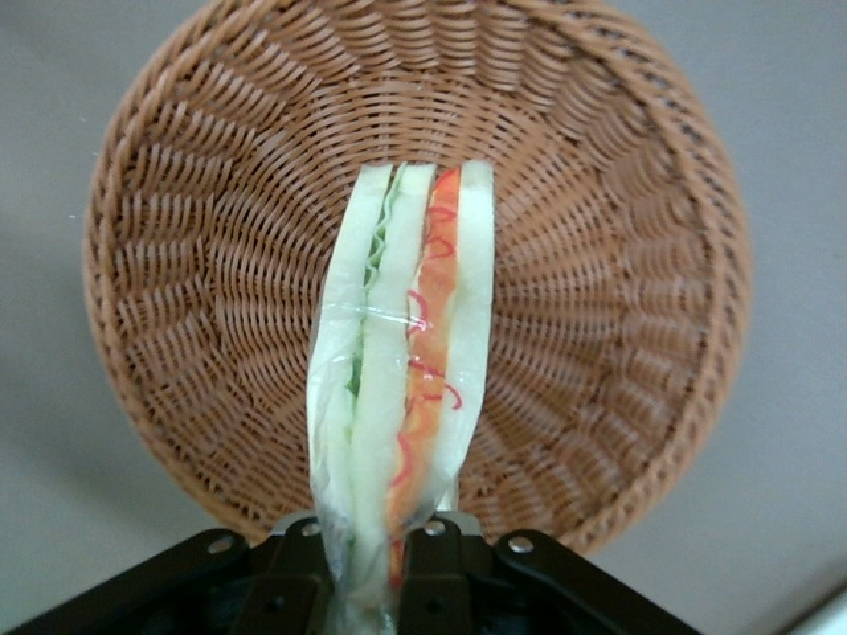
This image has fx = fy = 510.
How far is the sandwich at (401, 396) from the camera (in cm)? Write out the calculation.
Physical size ≈ 5.0 cm
Endpoints: (307, 388), (481, 404)
Size in pixels = √((481 - 307)² + (404 - 388)²) = 175 px
Distance from the camera = focal length · physical size / size in pixels = 510 · 5.0 / 175 = 14.6 cm
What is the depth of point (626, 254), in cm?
24.8
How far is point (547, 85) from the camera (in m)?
0.217
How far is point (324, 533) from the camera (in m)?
0.116
